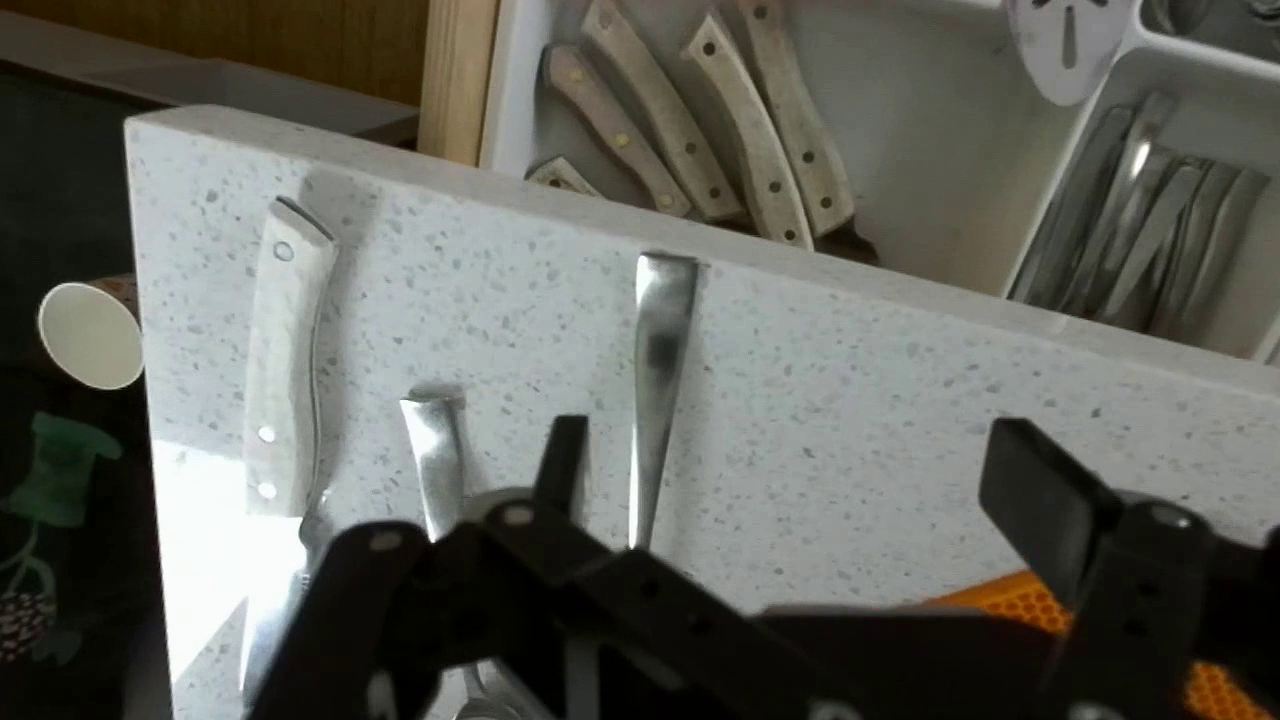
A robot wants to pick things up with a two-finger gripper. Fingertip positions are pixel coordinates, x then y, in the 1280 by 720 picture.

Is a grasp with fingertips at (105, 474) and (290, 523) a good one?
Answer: No

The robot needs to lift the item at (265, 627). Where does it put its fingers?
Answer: [[227, 470], [347, 505]]

